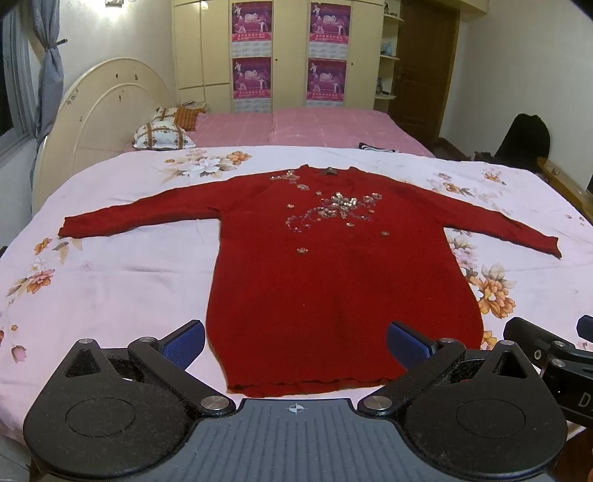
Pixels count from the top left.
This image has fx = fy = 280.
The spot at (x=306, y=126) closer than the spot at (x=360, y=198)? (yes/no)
No
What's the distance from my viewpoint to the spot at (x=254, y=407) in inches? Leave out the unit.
2.3
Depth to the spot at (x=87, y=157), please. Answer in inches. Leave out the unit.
43.9
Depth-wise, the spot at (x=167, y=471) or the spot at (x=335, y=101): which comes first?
spot at (x=167, y=471)
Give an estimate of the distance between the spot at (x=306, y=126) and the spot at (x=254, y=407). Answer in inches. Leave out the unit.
71.8
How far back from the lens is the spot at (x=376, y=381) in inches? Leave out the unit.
11.3
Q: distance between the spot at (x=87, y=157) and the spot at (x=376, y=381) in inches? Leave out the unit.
64.2
